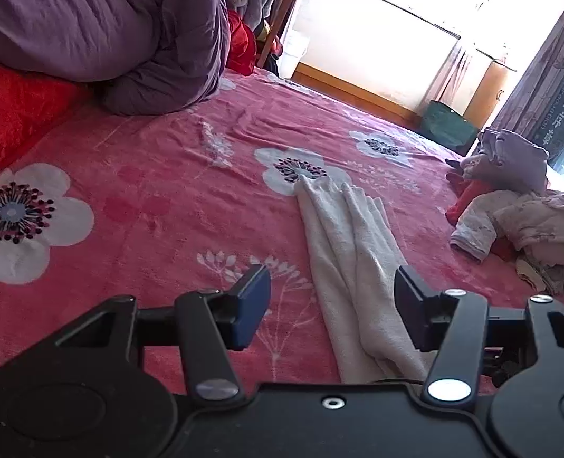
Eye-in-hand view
**Can the camera see the pink blanket right now? Write 1 for yes and 0 for no.**
1

**Please verify whether the lens is less than 84 centimeters from the white garment at column 358, row 266. Write 1 for yes and 0 for no. Answer None if you can't see it.**
1

